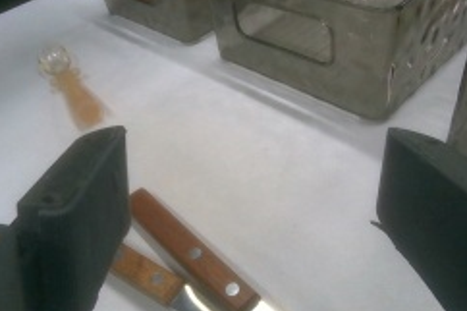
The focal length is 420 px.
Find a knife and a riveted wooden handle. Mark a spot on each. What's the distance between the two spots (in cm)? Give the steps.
Knife: pixel (253, 308), depth ≈ 17.1 cm
Riveted wooden handle: pixel (232, 292), depth ≈ 17.5 cm
Gap in the image plane ≈ 1.0 cm
Depth gap = 17.5 - 17.1 = 0.4 cm
Straight-line distance = sqrt(gap in the image plane^2 + depth gap^2) = sqrt(1.0^2 + 0.4^2) = 1.1 cm
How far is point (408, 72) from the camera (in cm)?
24.9
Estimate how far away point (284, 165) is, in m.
0.247
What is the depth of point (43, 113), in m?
0.337
